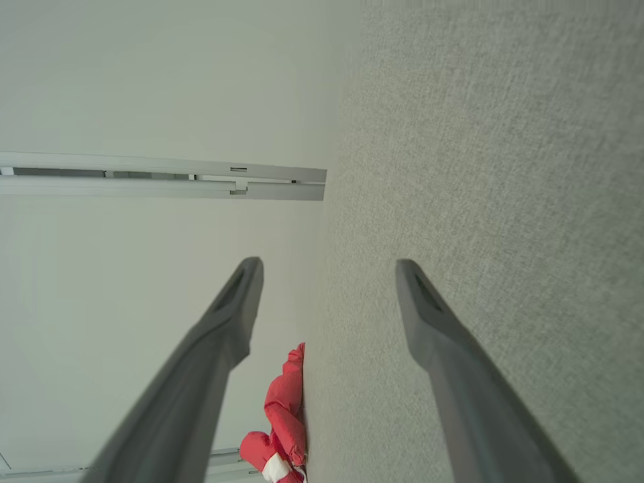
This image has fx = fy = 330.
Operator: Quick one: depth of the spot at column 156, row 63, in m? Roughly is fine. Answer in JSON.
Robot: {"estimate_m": 0.59}
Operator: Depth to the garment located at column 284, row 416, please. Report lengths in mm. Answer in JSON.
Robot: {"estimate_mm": 531}
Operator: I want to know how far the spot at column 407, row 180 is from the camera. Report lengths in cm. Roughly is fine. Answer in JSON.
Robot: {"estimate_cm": 20}
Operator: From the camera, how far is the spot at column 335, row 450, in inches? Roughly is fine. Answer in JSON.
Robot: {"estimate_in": 14}
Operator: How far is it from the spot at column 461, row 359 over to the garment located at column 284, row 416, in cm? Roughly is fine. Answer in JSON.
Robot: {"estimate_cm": 53}
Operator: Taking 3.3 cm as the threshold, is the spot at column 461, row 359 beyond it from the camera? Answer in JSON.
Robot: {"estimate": true}
